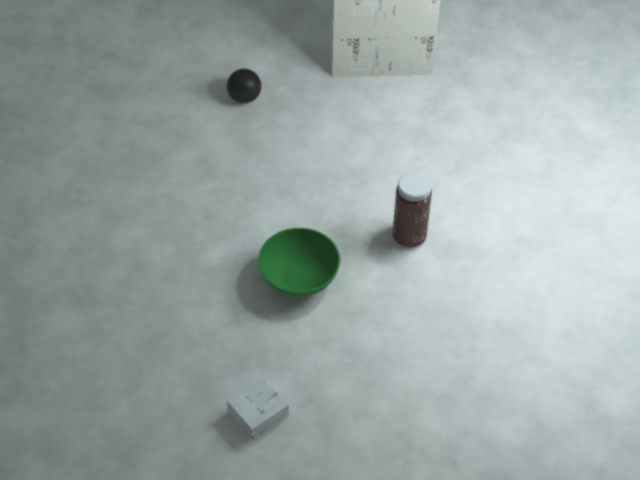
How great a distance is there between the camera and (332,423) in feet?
6.892

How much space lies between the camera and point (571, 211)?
2.381m

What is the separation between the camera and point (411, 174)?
224.4 cm

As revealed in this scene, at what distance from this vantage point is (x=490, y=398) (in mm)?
2133

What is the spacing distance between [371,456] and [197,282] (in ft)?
1.457

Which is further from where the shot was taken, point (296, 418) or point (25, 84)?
point (25, 84)

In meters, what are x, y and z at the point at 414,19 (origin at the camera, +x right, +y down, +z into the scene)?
(0.177, -0.413, 2.481)

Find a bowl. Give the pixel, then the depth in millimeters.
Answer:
(299,261), 2297 millimeters

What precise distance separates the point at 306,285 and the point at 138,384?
0.335 meters

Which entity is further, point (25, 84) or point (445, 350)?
point (25, 84)

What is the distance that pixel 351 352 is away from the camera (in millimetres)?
2186

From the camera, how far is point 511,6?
107.21 inches

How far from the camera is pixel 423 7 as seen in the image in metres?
2.459

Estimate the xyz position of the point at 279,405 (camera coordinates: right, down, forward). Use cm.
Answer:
(-6.4, 26.0, 208.4)

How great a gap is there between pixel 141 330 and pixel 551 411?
2.246 feet

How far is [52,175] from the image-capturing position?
2.422 metres

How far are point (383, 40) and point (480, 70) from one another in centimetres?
21.8

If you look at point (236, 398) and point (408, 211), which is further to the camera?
point (408, 211)
